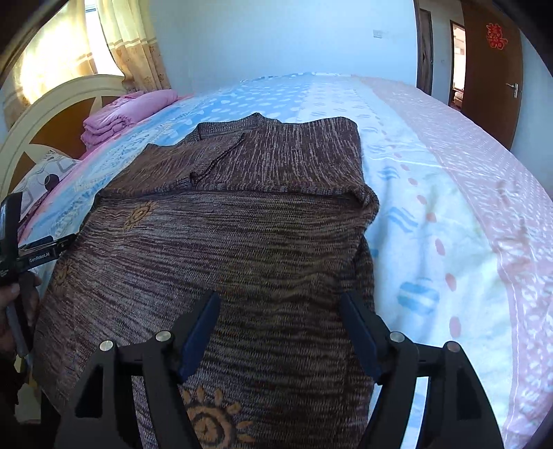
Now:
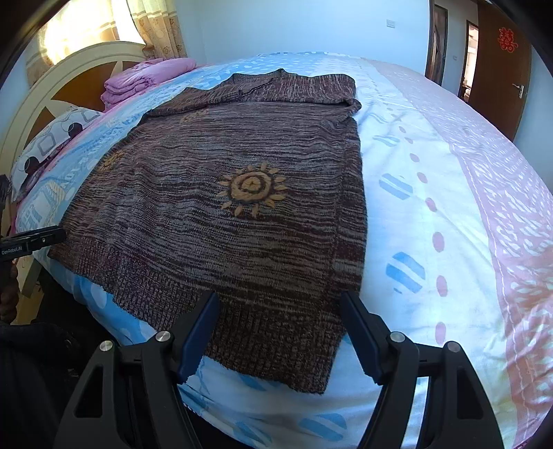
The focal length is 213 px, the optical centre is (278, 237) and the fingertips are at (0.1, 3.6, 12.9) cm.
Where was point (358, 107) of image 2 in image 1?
[374, 211]
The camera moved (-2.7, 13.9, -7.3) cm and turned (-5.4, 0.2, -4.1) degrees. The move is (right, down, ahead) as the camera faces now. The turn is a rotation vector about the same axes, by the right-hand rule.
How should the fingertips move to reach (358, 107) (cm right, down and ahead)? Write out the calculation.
In image 1: (374, 211)
Lens distortion: too large to triangulate
Estimated depth ≈ 23.0 cm
Right of the camera ≈ 10.6 cm
Down from the camera ≈ -17.4 cm
Offset = (right, down, depth) − fingertips = (10.6, -17.4, 23.0) − (0.1, 3.6, 12.9) = (10.5, -21.0, 10.1) cm
Is that point where the fingertips would close? no
